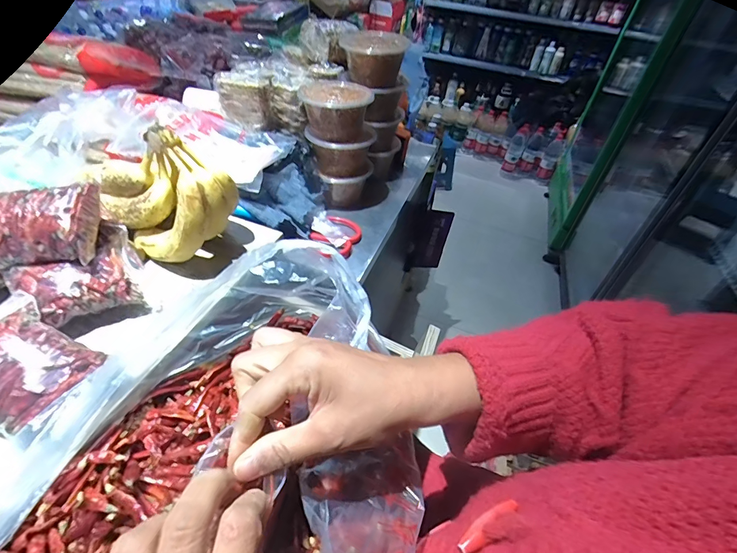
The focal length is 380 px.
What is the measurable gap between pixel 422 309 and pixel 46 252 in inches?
52.63

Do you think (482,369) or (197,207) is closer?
(482,369)

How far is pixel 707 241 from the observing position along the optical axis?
6.139 ft

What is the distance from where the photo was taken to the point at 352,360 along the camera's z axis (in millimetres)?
244

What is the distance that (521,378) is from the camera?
273 mm

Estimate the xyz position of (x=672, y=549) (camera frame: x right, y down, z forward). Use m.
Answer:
(0.139, 0.125, 0.173)

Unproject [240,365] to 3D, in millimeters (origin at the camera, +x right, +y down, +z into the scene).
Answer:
(-85, 59, 253)

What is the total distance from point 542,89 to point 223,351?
259.2cm

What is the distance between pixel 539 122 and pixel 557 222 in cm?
74.4

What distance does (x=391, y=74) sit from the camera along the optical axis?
0.619 meters

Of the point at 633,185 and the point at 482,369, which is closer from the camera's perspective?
the point at 482,369

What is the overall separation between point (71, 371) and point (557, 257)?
73.67 inches

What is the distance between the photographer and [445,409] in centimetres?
24.8

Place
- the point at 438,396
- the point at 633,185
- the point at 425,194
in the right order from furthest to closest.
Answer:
the point at 633,185 > the point at 425,194 > the point at 438,396

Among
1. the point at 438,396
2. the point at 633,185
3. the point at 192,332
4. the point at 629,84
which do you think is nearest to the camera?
the point at 438,396

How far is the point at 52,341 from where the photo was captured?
30.1cm

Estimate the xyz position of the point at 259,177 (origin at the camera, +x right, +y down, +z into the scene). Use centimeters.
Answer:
(-14.6, -13.3, 51.1)

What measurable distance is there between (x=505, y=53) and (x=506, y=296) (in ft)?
5.292

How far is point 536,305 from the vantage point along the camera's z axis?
1.706 m

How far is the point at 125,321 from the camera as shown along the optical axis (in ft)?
1.246

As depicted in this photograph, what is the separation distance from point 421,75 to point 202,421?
1.095m

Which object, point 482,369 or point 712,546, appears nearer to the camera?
point 712,546

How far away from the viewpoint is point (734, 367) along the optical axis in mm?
221
